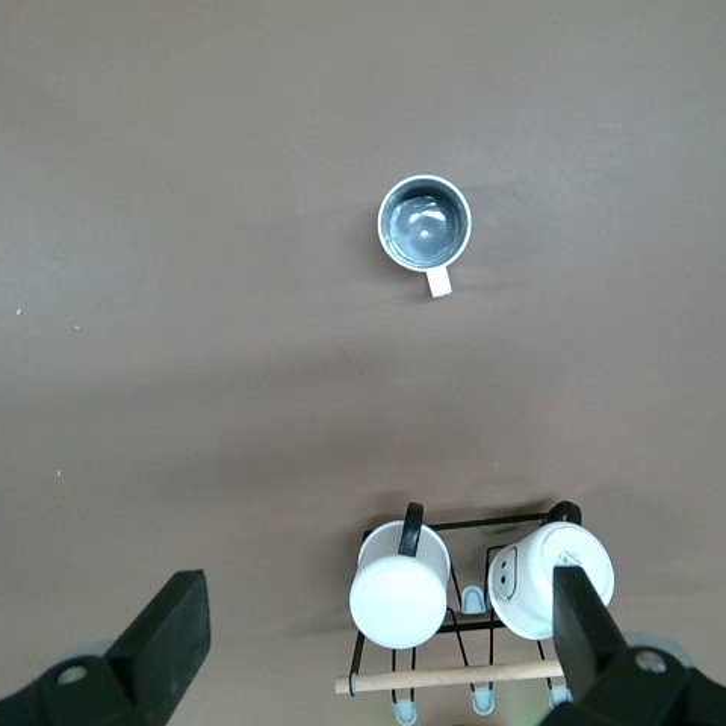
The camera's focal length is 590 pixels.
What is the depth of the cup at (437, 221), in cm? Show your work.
True size ~ 8.7 cm
Edge pixels: (399, 264), (462, 195)
Size in pixels = sqrt((462 - 399)**2 + (264 - 195)**2) = 93 px
Distance from the camera = focal length * true size / size in pixels = 590 * 8.7 / 93 = 55.2 cm
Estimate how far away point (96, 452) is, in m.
0.638
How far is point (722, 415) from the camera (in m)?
0.622
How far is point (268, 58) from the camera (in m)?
0.565
